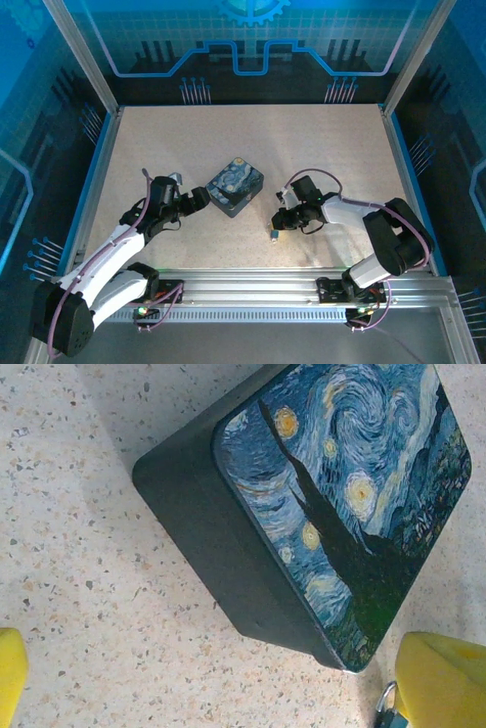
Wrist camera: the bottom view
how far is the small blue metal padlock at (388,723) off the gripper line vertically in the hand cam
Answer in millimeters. Down by 205 mm
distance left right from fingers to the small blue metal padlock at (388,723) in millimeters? Right by 133 mm
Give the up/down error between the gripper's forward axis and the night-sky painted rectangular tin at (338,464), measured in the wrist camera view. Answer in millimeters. Up by 8 mm
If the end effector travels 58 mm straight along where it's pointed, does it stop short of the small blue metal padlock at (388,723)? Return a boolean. True
